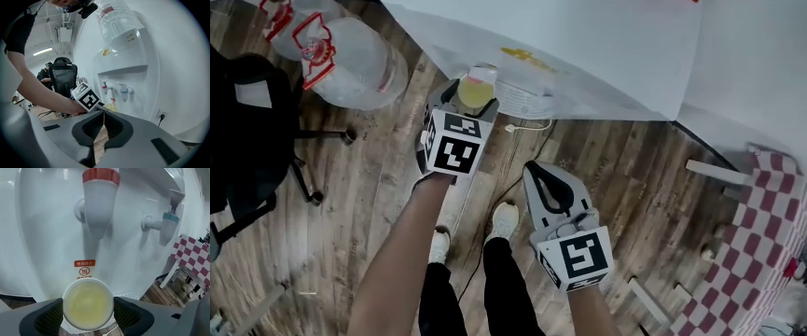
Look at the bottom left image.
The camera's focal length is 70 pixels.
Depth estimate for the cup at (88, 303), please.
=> Roughly 3.4 in.
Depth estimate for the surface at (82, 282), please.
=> Roughly 3.7 in.
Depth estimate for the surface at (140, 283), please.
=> Roughly 7.2 in.
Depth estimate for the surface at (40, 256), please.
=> Roughly 2.5 in.
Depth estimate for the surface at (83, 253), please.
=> Roughly 3.5 in.
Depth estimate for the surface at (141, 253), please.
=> Roughly 5.5 in.
